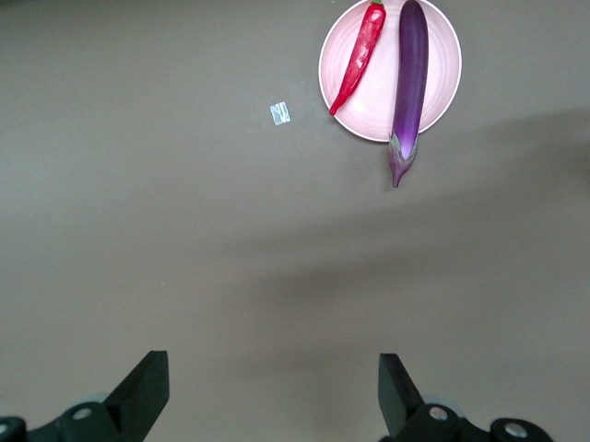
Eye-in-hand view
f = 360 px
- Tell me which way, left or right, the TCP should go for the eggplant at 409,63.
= right
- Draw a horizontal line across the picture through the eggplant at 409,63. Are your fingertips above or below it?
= below
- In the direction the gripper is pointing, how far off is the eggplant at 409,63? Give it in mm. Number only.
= 336
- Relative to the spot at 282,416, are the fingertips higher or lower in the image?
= higher
